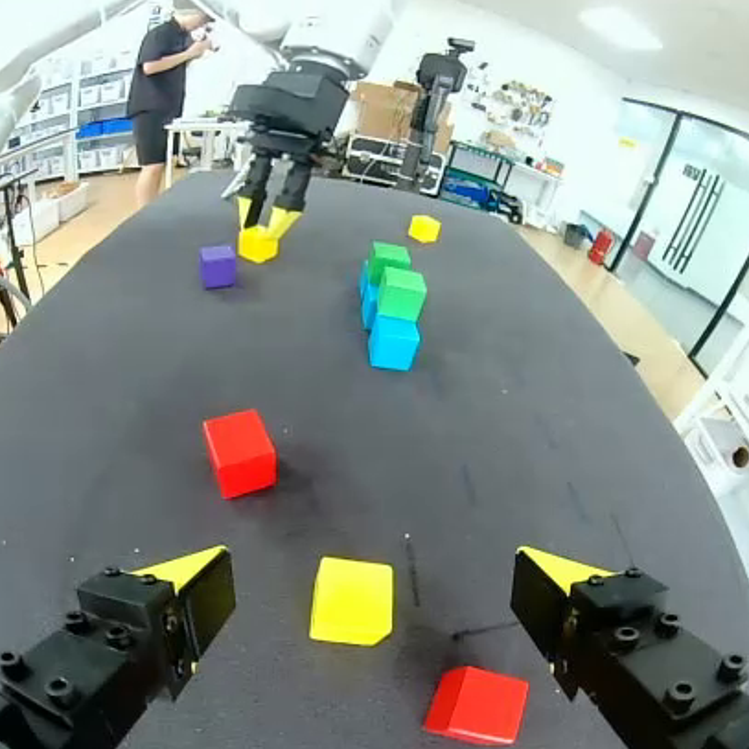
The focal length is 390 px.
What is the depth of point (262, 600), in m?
0.157
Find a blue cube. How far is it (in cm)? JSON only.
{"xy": [394, 343], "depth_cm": 27.7}
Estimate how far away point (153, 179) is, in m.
1.627
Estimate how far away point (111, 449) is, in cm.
18.5
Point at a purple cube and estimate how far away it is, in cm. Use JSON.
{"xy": [218, 260], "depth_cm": 30.0}
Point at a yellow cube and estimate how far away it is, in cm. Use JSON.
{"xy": [352, 591], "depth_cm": 14.2}
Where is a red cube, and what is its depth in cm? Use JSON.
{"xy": [241, 453], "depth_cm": 17.5}
